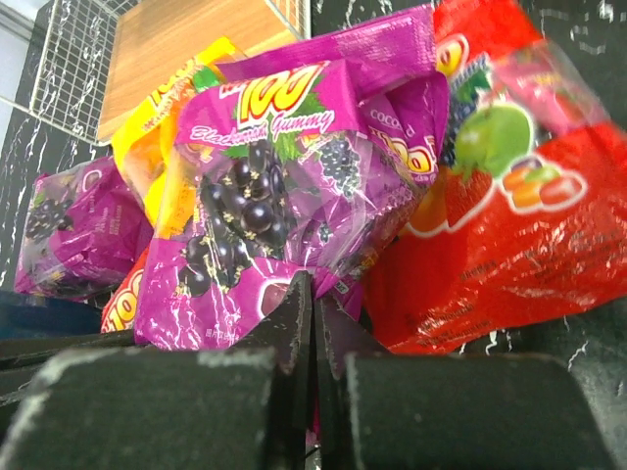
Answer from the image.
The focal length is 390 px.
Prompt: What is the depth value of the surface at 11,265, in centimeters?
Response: 51.9 centimeters.

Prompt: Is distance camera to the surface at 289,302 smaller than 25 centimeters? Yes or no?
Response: Yes.

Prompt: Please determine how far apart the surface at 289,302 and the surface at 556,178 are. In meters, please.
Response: 0.115 meters.

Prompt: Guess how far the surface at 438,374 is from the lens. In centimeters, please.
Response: 3.3 centimeters.

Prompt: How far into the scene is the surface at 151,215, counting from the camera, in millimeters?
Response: 263 millimeters.

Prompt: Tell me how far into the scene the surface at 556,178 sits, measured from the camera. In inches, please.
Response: 5.8 inches.

